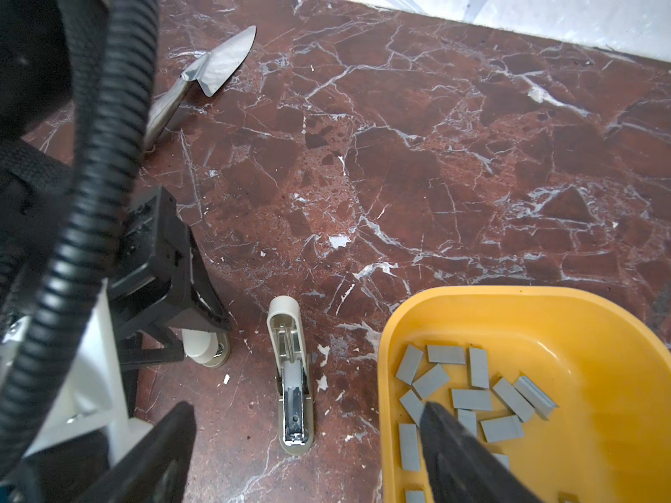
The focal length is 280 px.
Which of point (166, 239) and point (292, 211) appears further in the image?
point (292, 211)

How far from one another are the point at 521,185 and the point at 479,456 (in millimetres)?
305

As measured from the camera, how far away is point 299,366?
0.217 m

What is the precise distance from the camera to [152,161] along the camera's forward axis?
337 mm

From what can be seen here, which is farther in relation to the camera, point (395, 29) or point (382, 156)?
point (395, 29)

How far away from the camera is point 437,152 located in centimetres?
33.2

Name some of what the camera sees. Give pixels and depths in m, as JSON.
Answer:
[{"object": "small flat grey staples", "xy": [472, 398], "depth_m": 0.224}, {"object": "yellow plastic tray", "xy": [479, 290], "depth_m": 0.199}]

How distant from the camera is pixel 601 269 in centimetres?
27.5

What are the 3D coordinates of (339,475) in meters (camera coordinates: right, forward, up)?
(0.002, 0.210, -0.155)

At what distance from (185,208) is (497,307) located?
0.311 metres

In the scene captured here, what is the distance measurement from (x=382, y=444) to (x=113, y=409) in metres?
0.135

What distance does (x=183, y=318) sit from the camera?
0.478 ft

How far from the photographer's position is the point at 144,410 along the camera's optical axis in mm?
225

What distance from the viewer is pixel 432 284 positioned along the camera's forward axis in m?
0.269

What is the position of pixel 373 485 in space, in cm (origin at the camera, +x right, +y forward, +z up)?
(2.6, 20.8, -15.8)

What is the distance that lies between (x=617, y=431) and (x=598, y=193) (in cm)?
20.4

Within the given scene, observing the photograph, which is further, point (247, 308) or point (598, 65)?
point (598, 65)

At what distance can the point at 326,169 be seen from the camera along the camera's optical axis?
1.069 ft
